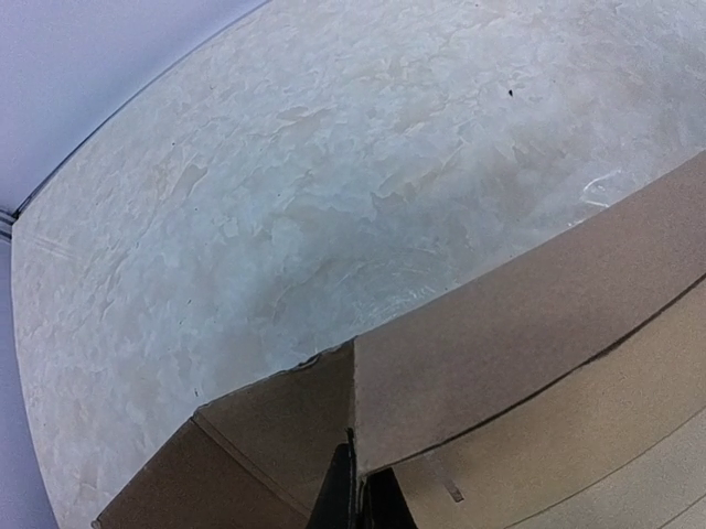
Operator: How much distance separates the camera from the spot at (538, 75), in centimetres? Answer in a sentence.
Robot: From the lens, the spot at (538, 75) is about 27.0 cm away.
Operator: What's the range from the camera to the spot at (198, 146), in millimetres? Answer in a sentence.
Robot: The spot at (198, 146) sits 342 mm from the camera.
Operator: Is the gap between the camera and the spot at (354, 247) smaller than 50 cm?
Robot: Yes.
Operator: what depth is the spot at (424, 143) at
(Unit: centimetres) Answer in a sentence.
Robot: The distance from the camera to the spot at (424, 143) is 27.9 cm.
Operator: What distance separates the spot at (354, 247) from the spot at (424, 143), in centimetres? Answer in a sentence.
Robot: The distance from the spot at (354, 247) to the spot at (424, 143) is 9.4 cm.
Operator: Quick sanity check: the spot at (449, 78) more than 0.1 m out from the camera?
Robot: Yes.
